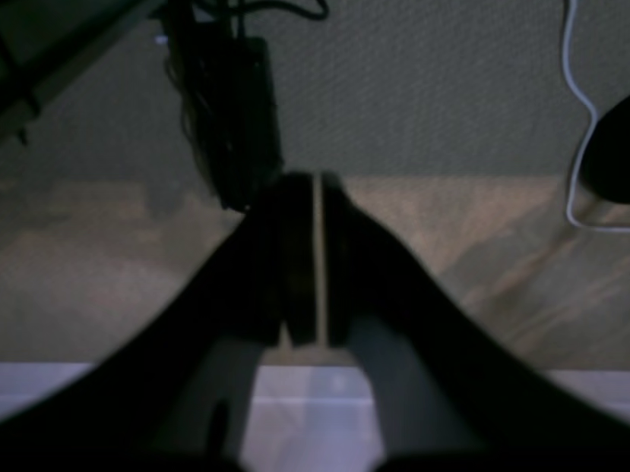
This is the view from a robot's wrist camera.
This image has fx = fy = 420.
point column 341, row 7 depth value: 54.0 cm
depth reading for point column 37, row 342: 103.9 cm
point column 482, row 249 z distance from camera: 81.6 cm
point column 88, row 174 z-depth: 72.1 cm
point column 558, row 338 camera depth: 99.9 cm
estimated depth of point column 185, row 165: 70.8 cm
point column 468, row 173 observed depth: 70.5 cm
